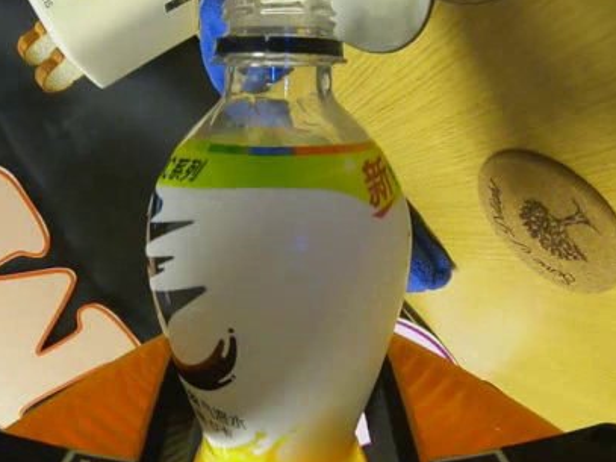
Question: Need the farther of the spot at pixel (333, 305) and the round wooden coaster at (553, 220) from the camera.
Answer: The round wooden coaster at (553, 220)

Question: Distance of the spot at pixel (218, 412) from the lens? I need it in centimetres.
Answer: 10.3 cm

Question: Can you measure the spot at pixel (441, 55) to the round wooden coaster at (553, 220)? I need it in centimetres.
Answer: 12.3 cm

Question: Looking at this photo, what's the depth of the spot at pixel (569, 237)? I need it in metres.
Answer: 0.247 m

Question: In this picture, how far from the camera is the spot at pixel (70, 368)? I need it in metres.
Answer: 0.633 m

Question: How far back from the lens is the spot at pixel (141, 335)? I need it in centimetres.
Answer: 66.4 cm

